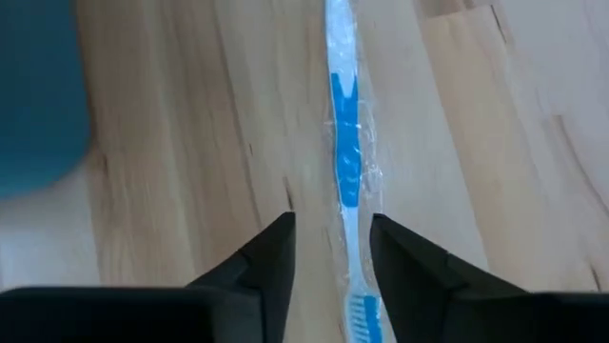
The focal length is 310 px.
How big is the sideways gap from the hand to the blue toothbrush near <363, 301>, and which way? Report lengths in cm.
Right 1.6 centimeters.
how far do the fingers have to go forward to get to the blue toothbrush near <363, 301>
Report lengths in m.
0.014 meters.
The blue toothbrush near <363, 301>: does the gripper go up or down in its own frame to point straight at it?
Down.
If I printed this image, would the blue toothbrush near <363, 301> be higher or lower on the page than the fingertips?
Lower.
